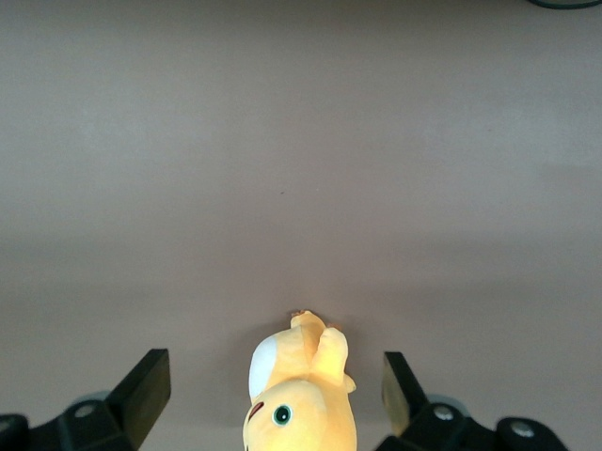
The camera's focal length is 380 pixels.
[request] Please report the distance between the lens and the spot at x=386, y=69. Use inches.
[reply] ~19.9 inches
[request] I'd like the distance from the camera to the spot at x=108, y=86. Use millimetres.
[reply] ~515 millimetres
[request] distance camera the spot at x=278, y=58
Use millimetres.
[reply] ~504 millimetres
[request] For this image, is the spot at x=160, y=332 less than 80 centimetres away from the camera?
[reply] yes
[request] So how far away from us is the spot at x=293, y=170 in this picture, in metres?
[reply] ~0.522 metres
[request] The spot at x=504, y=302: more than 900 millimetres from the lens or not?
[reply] no
